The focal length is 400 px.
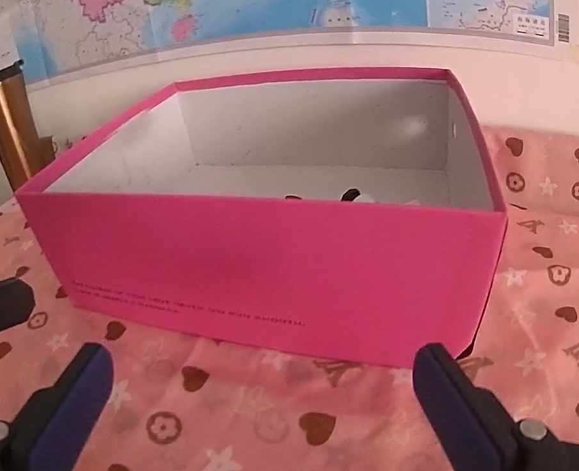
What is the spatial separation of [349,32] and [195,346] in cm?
32.3

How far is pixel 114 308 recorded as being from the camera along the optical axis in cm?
26.2

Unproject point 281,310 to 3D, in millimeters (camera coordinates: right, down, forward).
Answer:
(-4, 40, 209)

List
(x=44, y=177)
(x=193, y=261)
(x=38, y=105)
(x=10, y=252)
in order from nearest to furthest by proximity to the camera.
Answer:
(x=193, y=261), (x=44, y=177), (x=10, y=252), (x=38, y=105)

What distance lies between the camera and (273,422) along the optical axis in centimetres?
19.0

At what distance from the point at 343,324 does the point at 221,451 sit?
0.091 metres

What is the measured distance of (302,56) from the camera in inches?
15.42

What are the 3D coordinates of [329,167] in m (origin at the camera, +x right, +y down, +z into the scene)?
(0.042, -0.071, 0.413)

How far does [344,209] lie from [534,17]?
1.048 feet

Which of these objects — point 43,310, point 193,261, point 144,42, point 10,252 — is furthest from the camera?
point 144,42

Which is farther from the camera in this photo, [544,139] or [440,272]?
[544,139]

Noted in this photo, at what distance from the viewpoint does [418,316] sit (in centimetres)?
18.4

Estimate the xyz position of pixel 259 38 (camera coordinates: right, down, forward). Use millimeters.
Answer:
(-30, -214, 392)

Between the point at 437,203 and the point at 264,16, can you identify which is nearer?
the point at 437,203

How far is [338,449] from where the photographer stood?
6.81 inches

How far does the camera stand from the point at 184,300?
22.9 centimetres

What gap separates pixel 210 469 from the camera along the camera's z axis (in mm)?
168

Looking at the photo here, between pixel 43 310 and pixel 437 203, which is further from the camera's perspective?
pixel 437 203

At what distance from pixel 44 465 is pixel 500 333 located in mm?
240

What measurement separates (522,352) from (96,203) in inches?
10.34

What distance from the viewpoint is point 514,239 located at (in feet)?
0.963

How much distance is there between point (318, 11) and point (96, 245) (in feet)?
1.015

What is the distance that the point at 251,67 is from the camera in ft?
1.365
